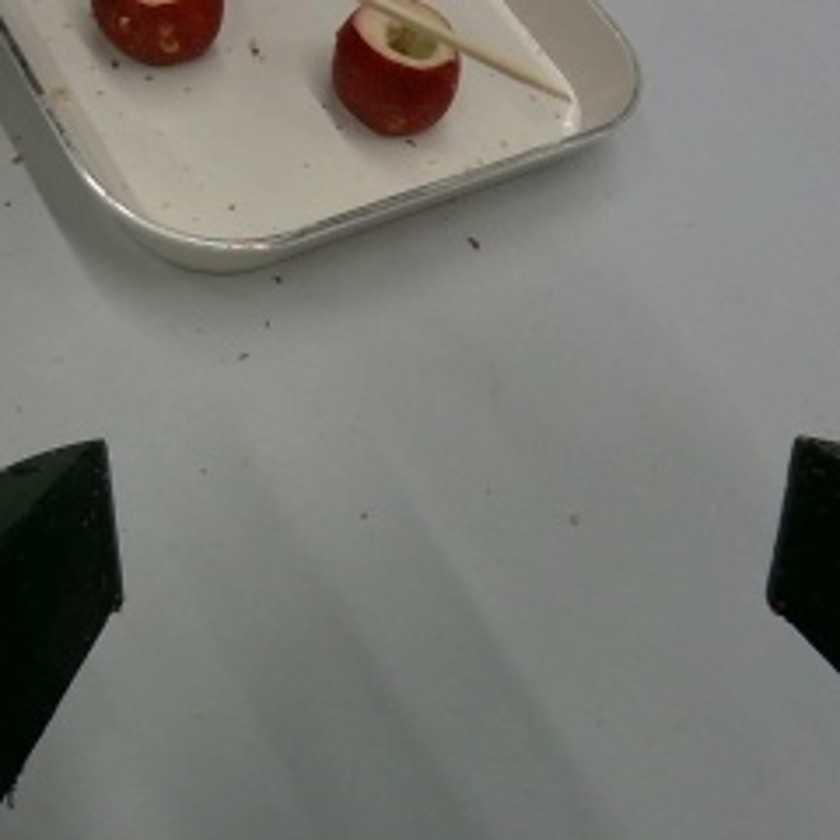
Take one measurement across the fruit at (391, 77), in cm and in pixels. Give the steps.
Actual size ≈ 2.9 cm
Opposite edges: (336, 53), (448, 102)
Size in pixels = √((448 − 336)² + (102 − 53)²) = 122 px
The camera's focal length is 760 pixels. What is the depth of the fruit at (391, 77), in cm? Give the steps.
Depth = focal length × actual size ÷ size in pixels = 760 × 2.9 ÷ 122 = 18.1 cm
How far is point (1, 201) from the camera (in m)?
0.157
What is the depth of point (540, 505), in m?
0.161
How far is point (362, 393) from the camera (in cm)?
16.1
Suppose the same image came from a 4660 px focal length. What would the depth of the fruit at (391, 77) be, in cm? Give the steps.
Depth = focal length × actual size ÷ size in pixels = 4660 × 2.9 ÷ 122 = 110.8 cm
